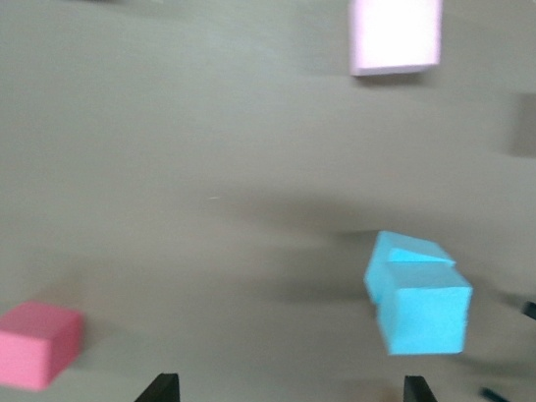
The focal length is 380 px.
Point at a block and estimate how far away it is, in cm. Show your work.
Position in the image: (40, 333)
Endpoints: (41, 303), (41, 389)
Apparent span = 389 - 303 = 86 px
True span ~ 9.2 cm
Depth = focal length * true span / apparent span = 380 * 9.2 / 86 = 40.7 cm
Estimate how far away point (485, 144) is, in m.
0.377
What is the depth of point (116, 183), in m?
0.380
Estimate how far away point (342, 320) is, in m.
0.435
